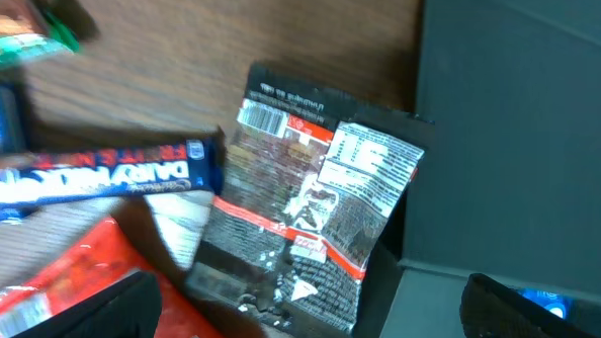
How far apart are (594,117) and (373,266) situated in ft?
0.626

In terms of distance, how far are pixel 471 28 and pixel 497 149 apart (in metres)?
0.080

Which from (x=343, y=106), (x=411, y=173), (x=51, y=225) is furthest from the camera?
(x=51, y=225)

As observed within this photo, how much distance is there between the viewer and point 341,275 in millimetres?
195

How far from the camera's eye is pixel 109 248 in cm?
19.2

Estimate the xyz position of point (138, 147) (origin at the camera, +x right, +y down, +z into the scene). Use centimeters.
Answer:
(-9.5, -1.3, 19.4)

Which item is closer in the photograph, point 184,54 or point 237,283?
point 184,54

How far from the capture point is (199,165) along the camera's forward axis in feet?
0.659

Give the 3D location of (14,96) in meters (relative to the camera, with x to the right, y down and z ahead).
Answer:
(-0.163, -0.041, 0.190)

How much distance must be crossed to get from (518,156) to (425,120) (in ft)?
0.248

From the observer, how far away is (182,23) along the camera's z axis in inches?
7.74

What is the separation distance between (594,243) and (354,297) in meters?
0.157

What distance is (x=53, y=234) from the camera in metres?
0.214

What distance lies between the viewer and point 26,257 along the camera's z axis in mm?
215

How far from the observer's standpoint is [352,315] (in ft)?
0.646

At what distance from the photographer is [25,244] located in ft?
0.699

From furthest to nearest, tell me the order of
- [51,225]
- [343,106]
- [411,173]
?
[51,225] → [343,106] → [411,173]

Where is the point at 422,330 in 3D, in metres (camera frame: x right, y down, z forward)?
(0.069, 0.091, 0.181)

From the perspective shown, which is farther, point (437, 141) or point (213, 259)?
point (213, 259)

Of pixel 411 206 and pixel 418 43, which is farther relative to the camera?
pixel 418 43

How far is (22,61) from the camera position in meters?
0.189

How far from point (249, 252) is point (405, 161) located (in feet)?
0.371

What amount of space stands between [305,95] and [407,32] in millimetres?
84
